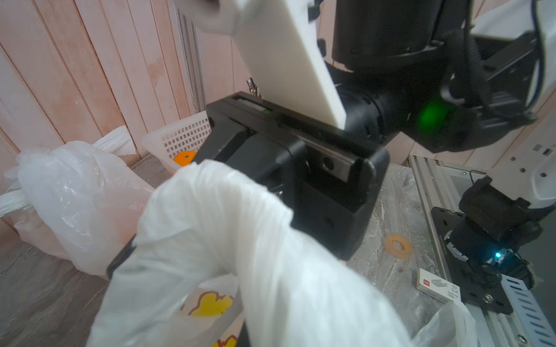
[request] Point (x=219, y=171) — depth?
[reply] approximately 68 millimetres
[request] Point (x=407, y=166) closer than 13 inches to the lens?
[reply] no
